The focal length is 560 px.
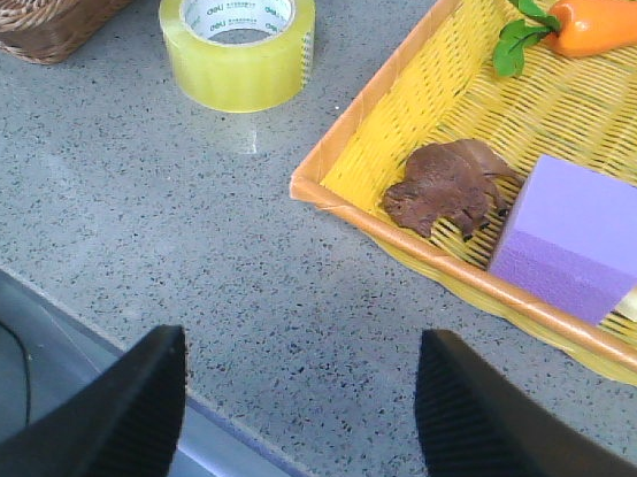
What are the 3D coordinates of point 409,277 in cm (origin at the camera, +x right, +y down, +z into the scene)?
(5.5, 2.4, 34.4)

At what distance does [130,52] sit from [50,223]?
15.6 centimetres

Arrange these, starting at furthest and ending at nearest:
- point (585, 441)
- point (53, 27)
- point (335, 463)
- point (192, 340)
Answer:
point (53, 27), point (192, 340), point (335, 463), point (585, 441)

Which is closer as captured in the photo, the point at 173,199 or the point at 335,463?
the point at 335,463

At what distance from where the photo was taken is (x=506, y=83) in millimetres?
421

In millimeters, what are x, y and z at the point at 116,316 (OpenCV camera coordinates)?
(-117, 45, 328)

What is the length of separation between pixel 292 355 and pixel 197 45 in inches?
8.59

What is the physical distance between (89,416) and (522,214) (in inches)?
9.84

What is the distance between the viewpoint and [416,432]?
110 mm

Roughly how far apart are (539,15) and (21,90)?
0.373 meters

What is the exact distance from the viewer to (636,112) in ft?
1.352

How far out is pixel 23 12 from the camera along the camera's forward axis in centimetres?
36.6

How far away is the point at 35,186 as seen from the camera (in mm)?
370

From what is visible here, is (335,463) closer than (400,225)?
Yes

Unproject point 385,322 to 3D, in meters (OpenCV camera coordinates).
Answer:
(0.039, 0.048, 0.328)

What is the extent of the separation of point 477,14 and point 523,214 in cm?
18.1

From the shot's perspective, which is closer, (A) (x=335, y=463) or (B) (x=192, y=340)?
(A) (x=335, y=463)

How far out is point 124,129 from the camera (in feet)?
1.300

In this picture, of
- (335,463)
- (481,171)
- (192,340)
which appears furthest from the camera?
(481,171)

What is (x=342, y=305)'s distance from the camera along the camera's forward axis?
0.333 meters

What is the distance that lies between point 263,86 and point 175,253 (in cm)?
13.6

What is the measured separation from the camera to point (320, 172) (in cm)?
29.1

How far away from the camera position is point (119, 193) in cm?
37.0
